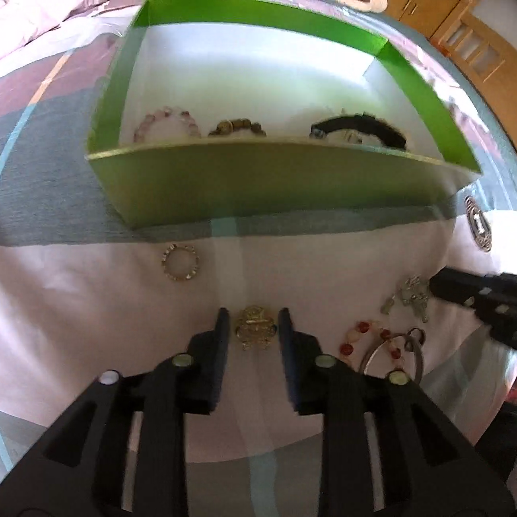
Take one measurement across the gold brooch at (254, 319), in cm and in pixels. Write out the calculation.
Physical size ≈ 2.2 cm
Opposite edges: (253, 305), (256, 344)
Size in pixels = sqrt((256 - 253)^2 + (344 - 305)^2) = 39 px
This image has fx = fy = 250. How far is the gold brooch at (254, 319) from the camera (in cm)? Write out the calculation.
Depth = focal length * physical size / size in pixels = 250 * 2.2 / 39 = 14.1 cm
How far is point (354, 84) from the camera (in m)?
0.231
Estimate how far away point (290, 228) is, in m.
0.155
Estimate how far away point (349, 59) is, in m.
0.216
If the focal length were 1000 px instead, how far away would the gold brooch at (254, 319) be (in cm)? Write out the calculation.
Depth = focal length * physical size / size in pixels = 1000 * 2.2 / 39 = 56.4 cm
